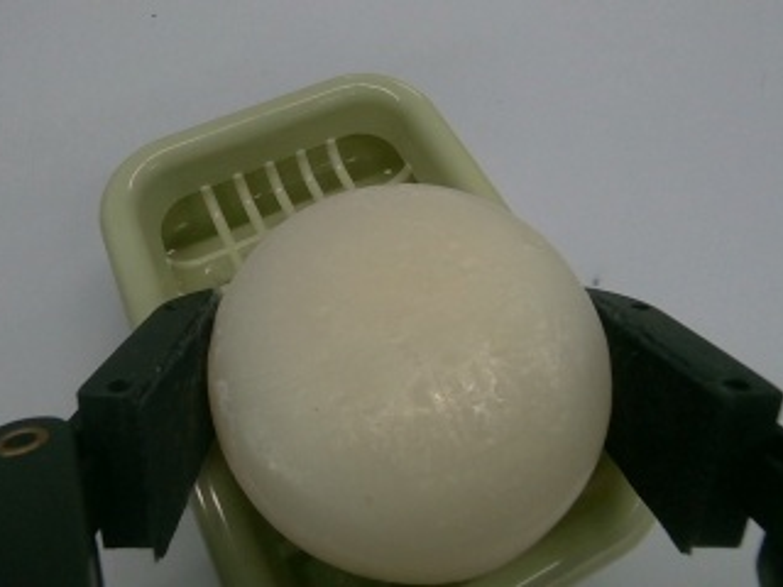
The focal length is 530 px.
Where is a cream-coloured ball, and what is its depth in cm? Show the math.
Position in the image: (412, 377)
Endpoints: (211, 385), (608, 385)
Apparent span = 608 - 211 = 397 px
Real span ~ 5.8 cm
Distance from the camera = focal length * real span / apparent span = 530 * 5.8 / 397 = 7.7 cm
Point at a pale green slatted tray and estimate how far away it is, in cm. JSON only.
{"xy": [353, 133], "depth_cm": 14.1}
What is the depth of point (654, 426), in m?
0.076
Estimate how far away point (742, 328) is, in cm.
14.3
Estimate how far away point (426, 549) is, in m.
0.066
